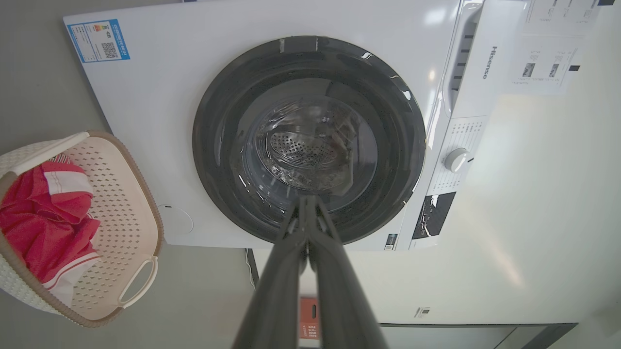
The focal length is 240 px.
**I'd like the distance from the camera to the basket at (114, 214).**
49.3 centimetres

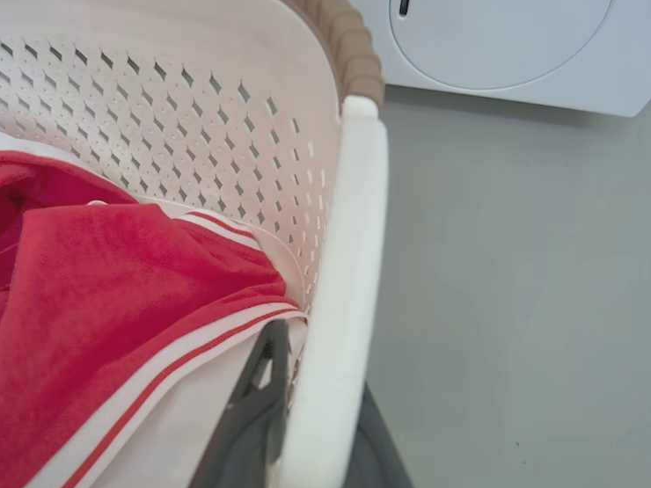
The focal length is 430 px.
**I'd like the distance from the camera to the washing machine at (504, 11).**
23.0 centimetres

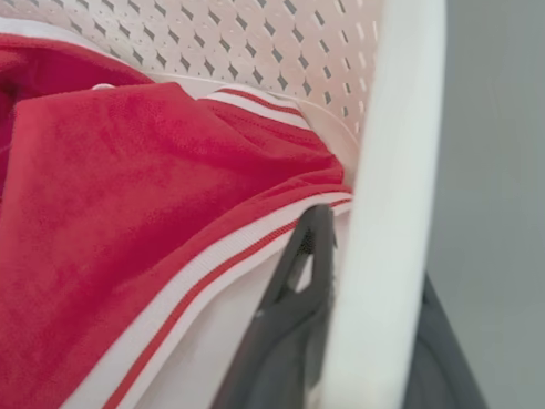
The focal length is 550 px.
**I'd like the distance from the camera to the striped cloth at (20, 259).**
16.6 centimetres

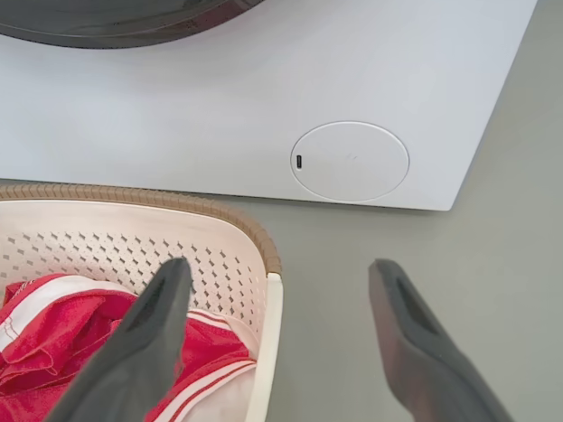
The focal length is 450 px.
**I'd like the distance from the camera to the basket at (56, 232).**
37.8 centimetres

